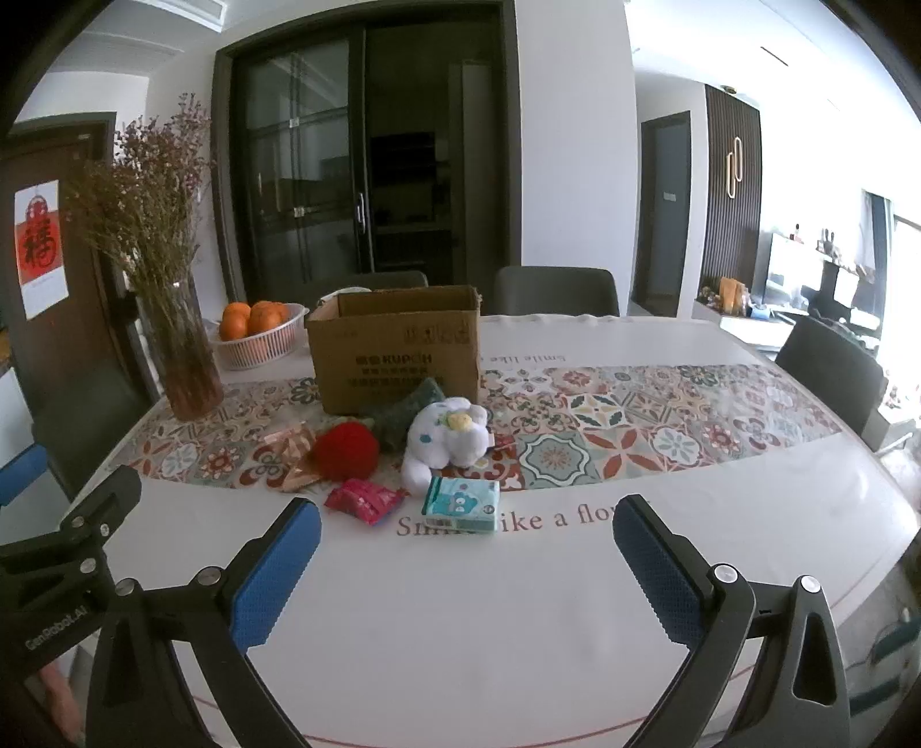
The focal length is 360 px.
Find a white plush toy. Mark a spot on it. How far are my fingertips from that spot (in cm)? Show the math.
Where the fingertips would meet: at (468, 493), depth ~ 12.9 cm
White plush toy: at (449, 430), depth ~ 38.6 cm
Forward = object depth - fingertip depth = 38.6 - 12.9 = 25.7 cm
Right of the fingertips ~ -1.9 cm
Down from the fingertips ~ 0.1 cm
Total distance = sqrt(forward**2 + right**2 + down**2) = sqrt(25.7**2 + (-1.9)**2 + 0.1**2) = 25.8 cm
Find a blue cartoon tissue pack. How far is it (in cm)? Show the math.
Position in the image: (465, 504)
Opposite edges: (424, 500), (498, 507)
Span in the image = sqrt((498 - 424)**2 + (507 - 500)**2) = 74 px
Actual span ~ 7.2 cm
Distance from the camera = focal length * actual span / span in the image = 360 * 7.2 / 74 = 35.0 cm
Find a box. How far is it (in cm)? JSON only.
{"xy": [375, 344], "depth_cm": 45.0}
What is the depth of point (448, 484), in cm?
35.4
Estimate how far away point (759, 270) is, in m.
2.222
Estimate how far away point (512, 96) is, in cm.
117.0
